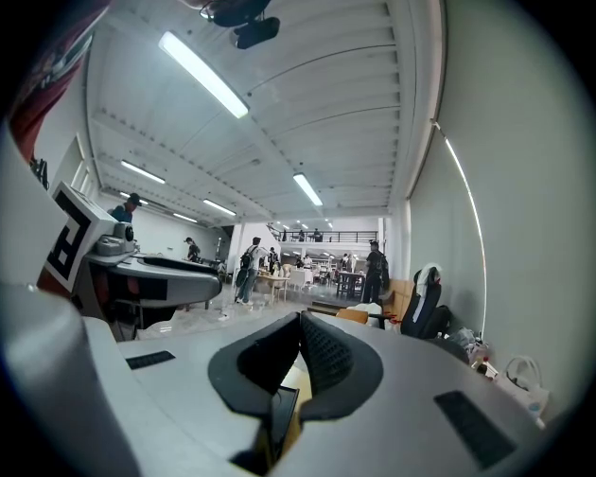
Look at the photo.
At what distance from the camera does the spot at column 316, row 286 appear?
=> approximately 5.25 metres
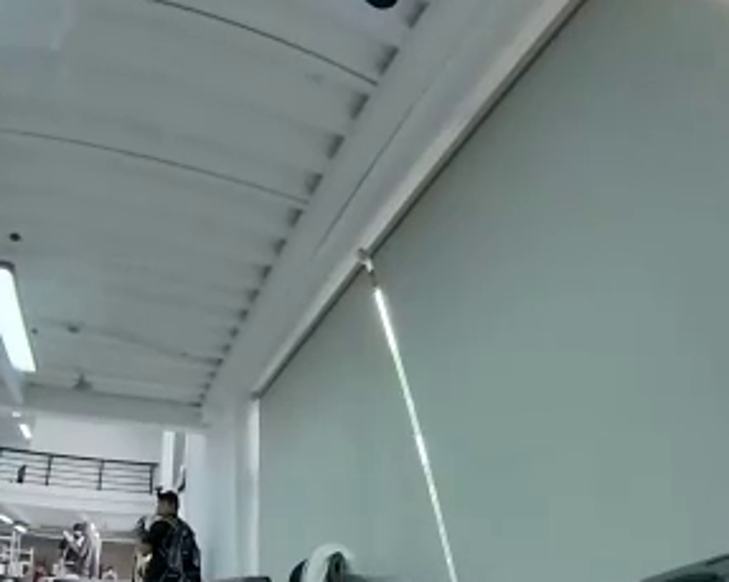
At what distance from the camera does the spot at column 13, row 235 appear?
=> approximately 2.28 metres
